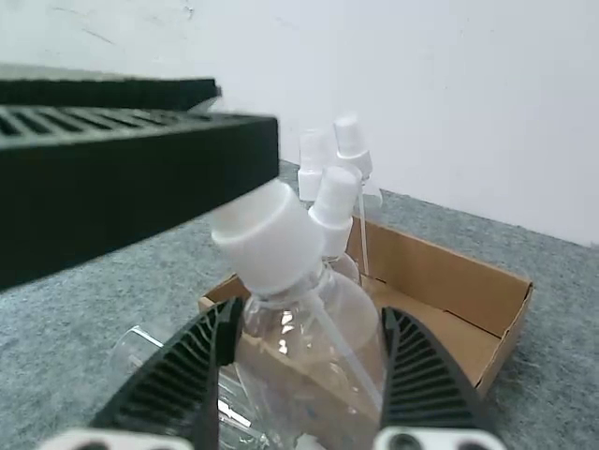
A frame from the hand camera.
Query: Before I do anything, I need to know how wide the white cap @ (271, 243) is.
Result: about 2.1 centimeters
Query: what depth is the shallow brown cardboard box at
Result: about 29.8 centimeters
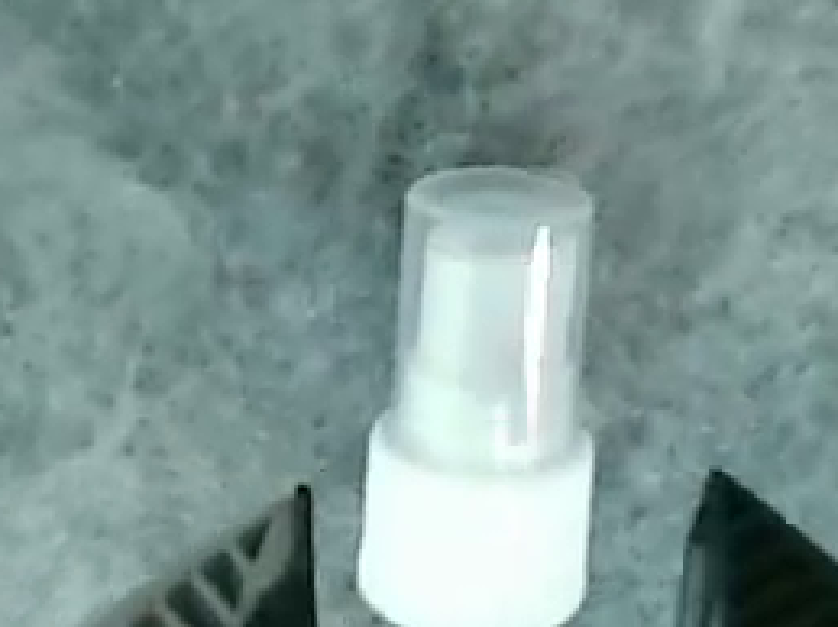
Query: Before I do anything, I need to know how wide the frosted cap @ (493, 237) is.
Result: about 1.7 centimeters
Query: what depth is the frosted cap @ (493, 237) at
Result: about 12.8 centimeters
